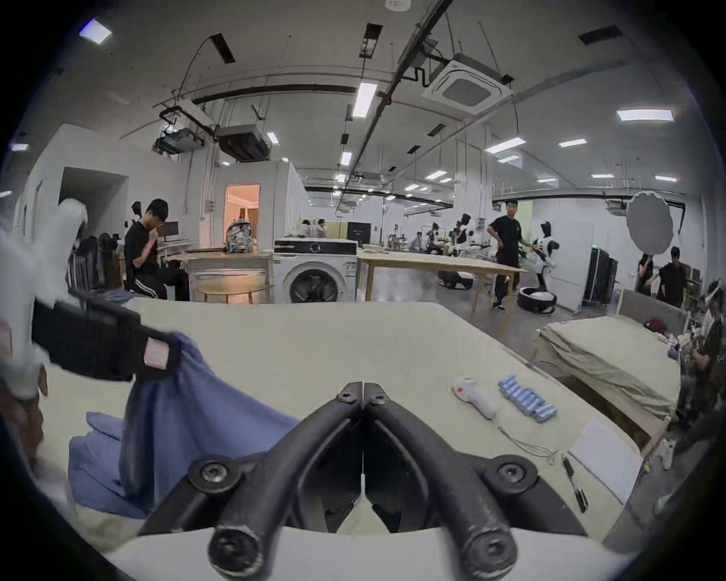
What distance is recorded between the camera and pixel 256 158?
196.31 inches

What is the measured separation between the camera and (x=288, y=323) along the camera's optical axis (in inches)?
30.10

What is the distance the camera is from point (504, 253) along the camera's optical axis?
107.52 inches

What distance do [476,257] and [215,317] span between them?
14.581ft

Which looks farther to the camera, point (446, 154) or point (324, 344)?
point (446, 154)

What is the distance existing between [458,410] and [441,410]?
39mm

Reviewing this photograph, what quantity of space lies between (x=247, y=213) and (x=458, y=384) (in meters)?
7.106

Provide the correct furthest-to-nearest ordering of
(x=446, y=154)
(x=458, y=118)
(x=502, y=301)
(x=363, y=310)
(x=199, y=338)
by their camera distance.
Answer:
1. (x=446, y=154)
2. (x=458, y=118)
3. (x=502, y=301)
4. (x=363, y=310)
5. (x=199, y=338)

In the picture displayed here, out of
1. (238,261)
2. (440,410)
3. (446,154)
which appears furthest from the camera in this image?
(446,154)

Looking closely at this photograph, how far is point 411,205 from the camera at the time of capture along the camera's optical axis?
8.129 meters

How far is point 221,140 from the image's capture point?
3.625m

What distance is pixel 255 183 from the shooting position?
5335 mm

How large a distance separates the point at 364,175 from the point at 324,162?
175.8 cm

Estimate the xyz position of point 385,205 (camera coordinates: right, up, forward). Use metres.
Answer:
(0.911, 3.398, 8.097)

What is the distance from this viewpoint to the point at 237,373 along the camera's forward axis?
441mm

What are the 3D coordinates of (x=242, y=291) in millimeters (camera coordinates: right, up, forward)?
(-960, -10, 1544)

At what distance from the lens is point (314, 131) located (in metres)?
6.749

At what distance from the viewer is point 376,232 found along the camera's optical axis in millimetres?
8315

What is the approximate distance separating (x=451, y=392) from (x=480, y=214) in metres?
6.881

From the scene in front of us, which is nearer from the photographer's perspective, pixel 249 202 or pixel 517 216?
pixel 517 216

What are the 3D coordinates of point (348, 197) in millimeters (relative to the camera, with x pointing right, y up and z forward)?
(-581, 3711, 8064)

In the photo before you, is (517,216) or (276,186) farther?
(276,186)

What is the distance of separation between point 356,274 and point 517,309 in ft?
9.952
